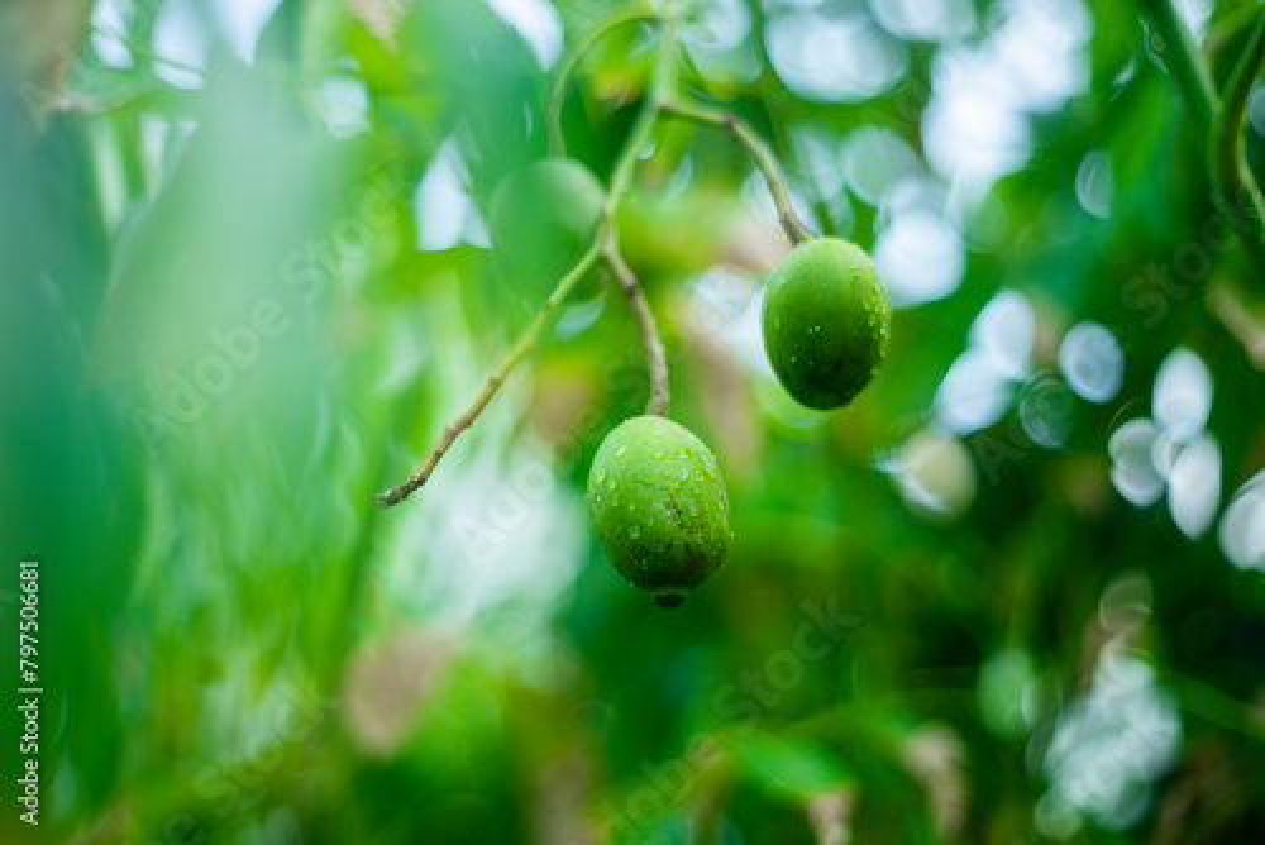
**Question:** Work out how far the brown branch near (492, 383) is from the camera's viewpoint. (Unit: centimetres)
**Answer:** Its depth is about 54.1 cm.

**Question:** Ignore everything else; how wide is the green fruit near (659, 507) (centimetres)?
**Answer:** The green fruit near (659, 507): about 4.6 cm.

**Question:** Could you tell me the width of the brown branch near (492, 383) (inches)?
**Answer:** 0.2 in, roughly.

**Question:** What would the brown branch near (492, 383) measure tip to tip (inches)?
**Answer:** 4.3 in, roughly.

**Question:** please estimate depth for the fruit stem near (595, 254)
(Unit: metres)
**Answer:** Looks like 0.616 m.

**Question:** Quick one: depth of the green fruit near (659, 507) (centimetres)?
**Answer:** Approximately 56.1 cm.

